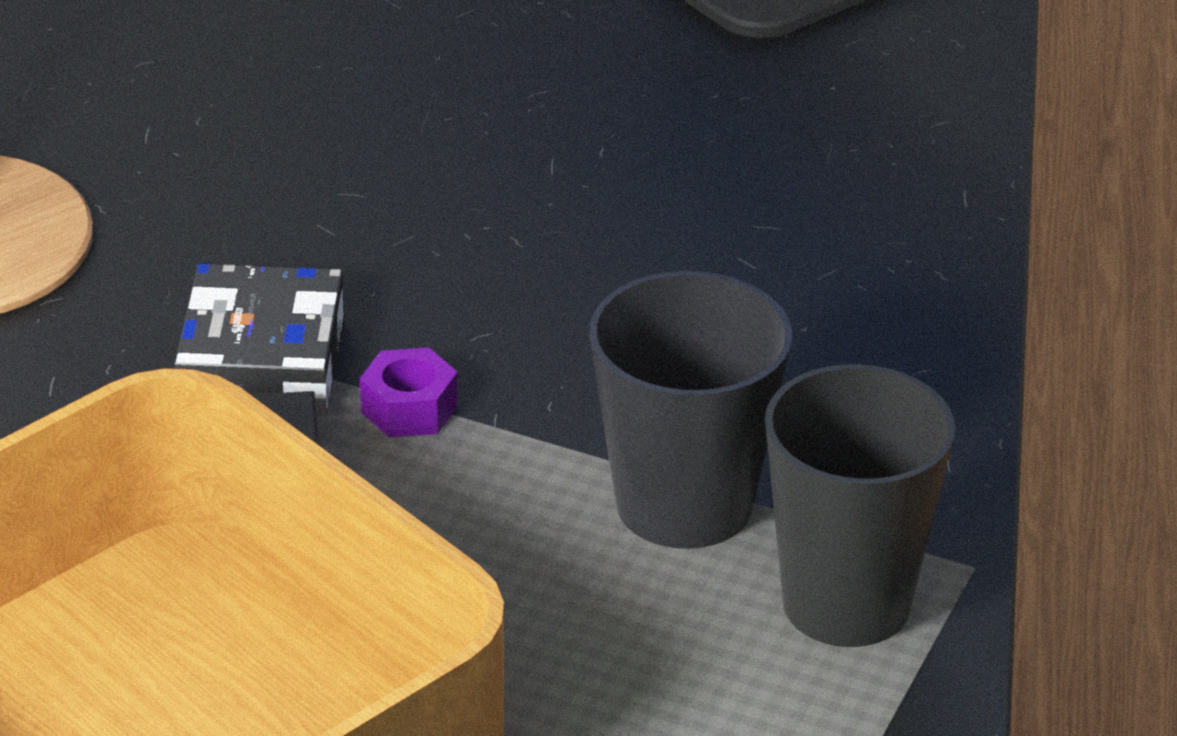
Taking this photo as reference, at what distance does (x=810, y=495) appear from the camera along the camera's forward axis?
1488 mm

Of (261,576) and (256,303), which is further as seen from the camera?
(256,303)

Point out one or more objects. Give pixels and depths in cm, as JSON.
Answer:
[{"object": "nut", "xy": [408, 392], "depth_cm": 164.5}]

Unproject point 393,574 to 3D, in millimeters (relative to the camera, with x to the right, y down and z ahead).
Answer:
(-81, 85, 1499)

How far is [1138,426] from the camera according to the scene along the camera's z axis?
281.1 centimetres

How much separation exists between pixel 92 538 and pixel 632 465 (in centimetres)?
23.6

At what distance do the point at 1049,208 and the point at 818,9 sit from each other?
45.03 inches

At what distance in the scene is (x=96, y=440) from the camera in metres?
1.546

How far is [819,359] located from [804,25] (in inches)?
11.17

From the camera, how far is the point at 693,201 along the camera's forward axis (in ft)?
5.909

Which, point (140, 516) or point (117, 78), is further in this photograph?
point (117, 78)

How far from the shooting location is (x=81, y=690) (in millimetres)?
1514

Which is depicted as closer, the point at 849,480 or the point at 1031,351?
the point at 849,480

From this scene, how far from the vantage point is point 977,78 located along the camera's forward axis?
6.204 ft

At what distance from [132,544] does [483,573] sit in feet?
0.681

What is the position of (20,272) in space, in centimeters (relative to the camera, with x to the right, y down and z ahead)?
(-27.1, -4.5, 173.5)

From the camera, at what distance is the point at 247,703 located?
1509 mm

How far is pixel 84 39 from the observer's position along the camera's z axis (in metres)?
1.911
